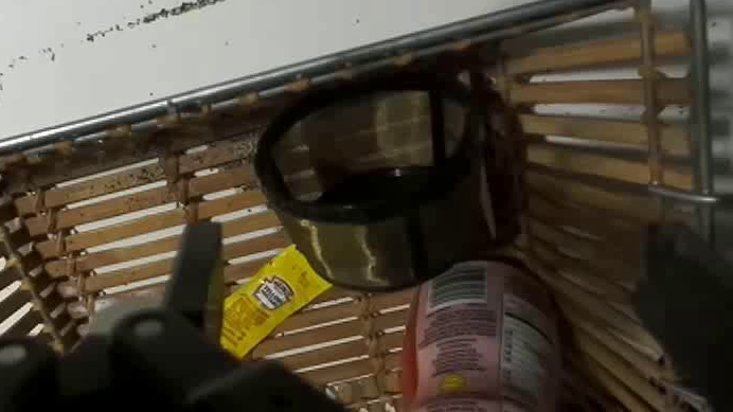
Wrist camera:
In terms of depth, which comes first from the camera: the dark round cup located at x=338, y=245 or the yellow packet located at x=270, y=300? Pretty sure it's the dark round cup.
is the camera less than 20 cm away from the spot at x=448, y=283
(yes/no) No.
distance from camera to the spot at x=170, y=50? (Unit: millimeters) Roughly 326 mm from the viewpoint.
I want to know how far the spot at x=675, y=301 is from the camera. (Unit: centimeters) About 15.2 cm.
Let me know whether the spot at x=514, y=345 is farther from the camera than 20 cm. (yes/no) Yes.
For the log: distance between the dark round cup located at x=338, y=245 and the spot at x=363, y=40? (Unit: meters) Looks like 0.097 m.
